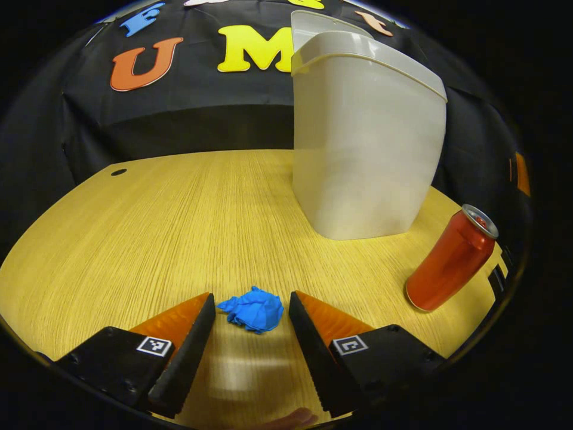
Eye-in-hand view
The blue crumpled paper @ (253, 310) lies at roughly 0.123 metres from the camera.
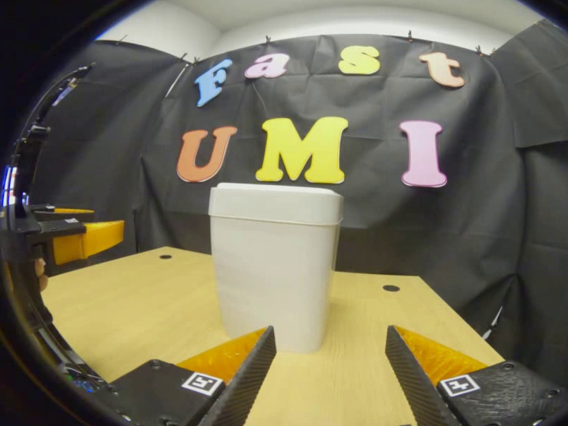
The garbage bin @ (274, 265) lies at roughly 0.307 metres from the camera.
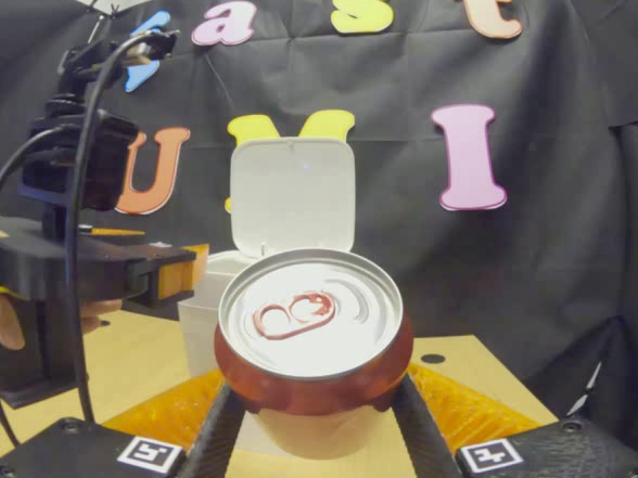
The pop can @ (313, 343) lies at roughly 0.103 metres from the camera.
